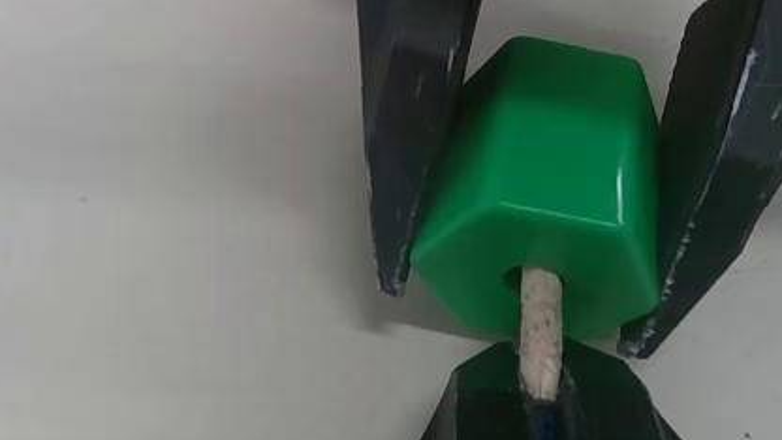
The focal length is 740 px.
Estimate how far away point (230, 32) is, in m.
0.135
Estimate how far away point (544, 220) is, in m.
0.082
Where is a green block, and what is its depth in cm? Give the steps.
Position in the image: (547, 185)
Edge pixels: (438, 180), (654, 196)
Size in pixels = sqrt((654 - 438)^2 + (196 - 180)^2) = 217 px
Real size: about 2.6 cm
Distance = focal length * real size / size in pixels = 740 * 2.6 / 217 = 8.9 cm
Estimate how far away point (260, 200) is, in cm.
11.3
